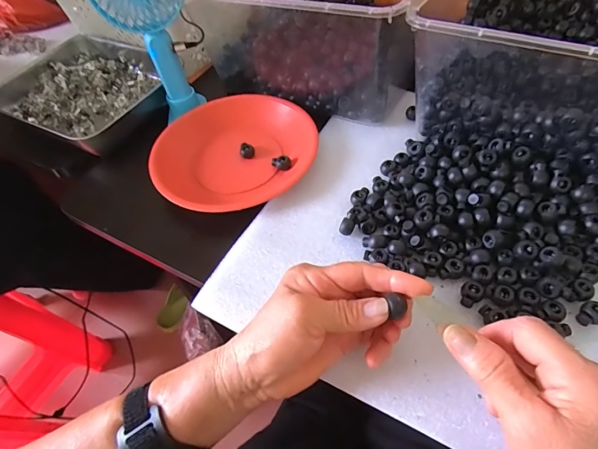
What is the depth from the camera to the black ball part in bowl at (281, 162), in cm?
44.2
